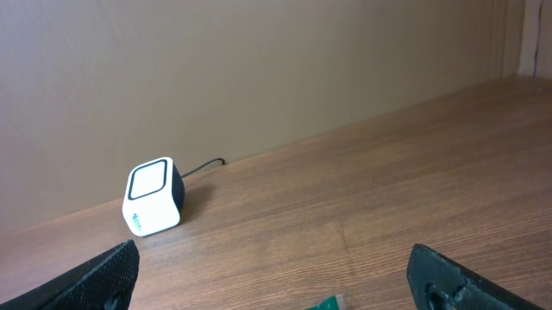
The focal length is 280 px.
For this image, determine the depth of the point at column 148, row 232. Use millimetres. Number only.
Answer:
475
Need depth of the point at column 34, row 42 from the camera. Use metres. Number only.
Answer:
0.516
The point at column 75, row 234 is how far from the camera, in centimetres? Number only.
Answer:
57.3
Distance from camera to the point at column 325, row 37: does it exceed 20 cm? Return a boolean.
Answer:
true
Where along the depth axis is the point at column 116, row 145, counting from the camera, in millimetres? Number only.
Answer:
613
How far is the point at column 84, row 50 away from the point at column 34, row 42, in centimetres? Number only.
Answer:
8.9
